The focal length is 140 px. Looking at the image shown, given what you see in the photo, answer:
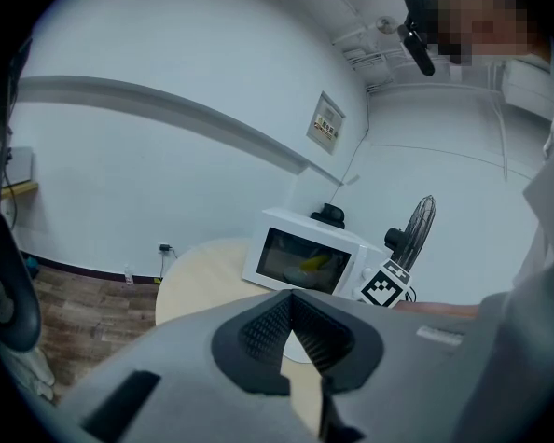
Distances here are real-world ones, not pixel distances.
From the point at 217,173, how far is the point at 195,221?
1.444 ft

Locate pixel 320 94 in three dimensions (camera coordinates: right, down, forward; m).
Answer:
(0.417, -1.294, 1.101)

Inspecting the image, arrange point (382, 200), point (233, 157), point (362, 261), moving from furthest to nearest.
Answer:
1. point (382, 200)
2. point (233, 157)
3. point (362, 261)

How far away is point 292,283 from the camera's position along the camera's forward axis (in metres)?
0.45

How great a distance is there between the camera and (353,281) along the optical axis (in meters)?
0.40

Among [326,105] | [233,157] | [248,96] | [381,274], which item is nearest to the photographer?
[381,274]

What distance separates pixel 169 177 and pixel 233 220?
641 mm

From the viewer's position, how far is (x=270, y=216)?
417mm

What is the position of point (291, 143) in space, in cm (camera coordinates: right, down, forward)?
(12.1, -69.7, 115.1)

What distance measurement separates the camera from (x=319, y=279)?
0.43 metres

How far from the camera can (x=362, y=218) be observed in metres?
1.54

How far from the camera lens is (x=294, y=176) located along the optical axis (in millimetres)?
1468

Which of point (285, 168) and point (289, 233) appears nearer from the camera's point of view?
point (289, 233)

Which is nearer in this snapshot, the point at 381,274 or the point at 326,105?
the point at 381,274

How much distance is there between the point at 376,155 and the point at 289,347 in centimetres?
208.0

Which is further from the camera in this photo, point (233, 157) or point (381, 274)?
point (233, 157)

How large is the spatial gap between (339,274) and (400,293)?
26.9 cm

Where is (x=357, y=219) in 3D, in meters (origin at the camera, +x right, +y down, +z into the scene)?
(0.997, -0.025, 1.584)

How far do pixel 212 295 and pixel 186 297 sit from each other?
0.07 metres

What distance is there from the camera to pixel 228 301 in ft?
1.18

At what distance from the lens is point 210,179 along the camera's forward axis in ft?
3.47

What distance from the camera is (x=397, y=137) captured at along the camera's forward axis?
4.092 feet

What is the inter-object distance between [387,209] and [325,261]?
1432mm
